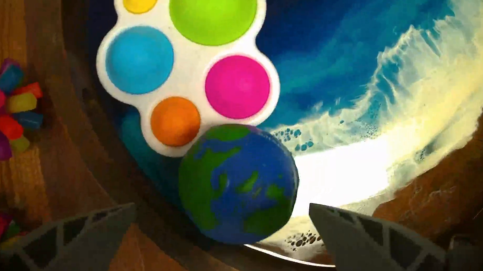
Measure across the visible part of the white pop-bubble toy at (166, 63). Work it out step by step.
Actual size ≈ 10.9 cm
Opposite edges: (99, 78), (255, 44)
Size in the image = √((255 − 99)² + (78 − 44)²) = 160 px
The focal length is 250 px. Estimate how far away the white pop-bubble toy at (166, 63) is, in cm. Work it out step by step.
Depth = focal length × actual size / size in the image = 250 × 10.9 / 160 = 17.0 cm
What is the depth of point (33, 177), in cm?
18.8
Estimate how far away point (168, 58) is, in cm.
16.7
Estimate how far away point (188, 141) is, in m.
0.166
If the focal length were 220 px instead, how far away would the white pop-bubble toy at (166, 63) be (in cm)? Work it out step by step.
Depth = focal length × actual size / size in the image = 220 × 10.9 / 160 = 15.0 cm
